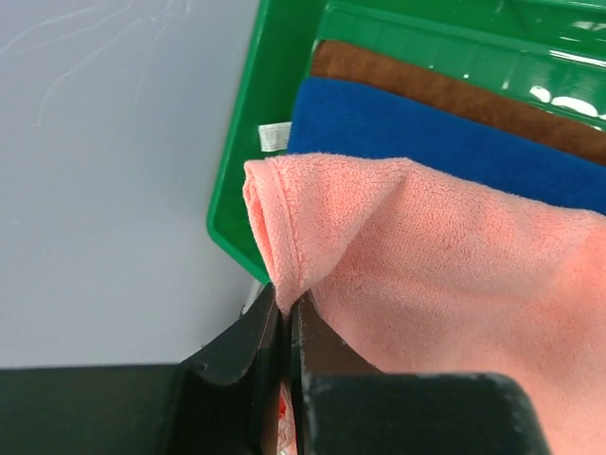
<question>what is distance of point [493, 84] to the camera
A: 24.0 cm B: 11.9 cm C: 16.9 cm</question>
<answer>A</answer>
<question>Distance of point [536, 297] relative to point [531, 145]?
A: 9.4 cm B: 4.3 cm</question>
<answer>A</answer>
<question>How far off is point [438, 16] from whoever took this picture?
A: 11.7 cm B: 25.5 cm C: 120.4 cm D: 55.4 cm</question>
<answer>B</answer>
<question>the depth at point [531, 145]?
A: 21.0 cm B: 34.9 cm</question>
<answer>A</answer>
